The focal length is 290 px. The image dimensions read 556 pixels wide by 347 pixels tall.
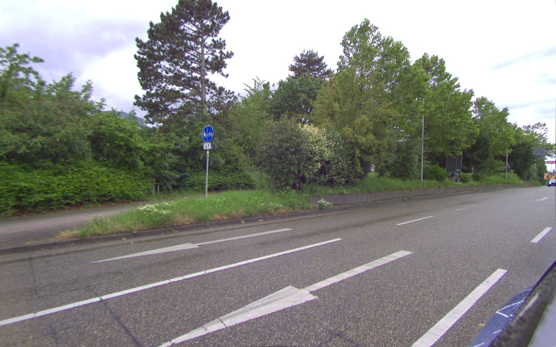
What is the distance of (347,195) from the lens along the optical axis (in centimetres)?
1384

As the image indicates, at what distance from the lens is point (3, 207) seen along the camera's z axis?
30.0ft

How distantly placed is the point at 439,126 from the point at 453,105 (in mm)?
2185

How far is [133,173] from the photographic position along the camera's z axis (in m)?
13.6

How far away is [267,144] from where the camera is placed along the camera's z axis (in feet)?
40.3

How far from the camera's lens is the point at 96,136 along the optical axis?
506 inches

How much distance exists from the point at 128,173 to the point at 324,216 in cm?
938

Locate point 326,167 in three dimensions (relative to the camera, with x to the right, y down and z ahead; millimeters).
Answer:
(2533, -121, 13901)

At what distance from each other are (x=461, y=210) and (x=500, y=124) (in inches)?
1298

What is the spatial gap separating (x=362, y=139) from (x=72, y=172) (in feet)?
40.6

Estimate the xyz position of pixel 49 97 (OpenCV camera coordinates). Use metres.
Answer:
(-10.26, -3.18, 13.09)

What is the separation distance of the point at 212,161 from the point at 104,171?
701cm

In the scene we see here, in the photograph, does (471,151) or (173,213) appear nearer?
(173,213)

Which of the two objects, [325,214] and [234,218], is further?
[325,214]

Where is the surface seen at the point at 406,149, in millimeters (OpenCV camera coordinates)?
(9422, -1420, 20452)

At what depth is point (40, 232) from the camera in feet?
22.0

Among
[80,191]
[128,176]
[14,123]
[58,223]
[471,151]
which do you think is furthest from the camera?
[471,151]

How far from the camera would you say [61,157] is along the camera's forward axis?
1099 centimetres

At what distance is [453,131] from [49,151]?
92.2 ft

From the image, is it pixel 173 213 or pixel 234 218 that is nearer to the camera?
pixel 173 213

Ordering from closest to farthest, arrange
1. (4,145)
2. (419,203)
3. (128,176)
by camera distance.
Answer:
(4,145) → (128,176) → (419,203)

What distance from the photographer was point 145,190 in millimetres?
14161

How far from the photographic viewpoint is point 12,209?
31.3ft
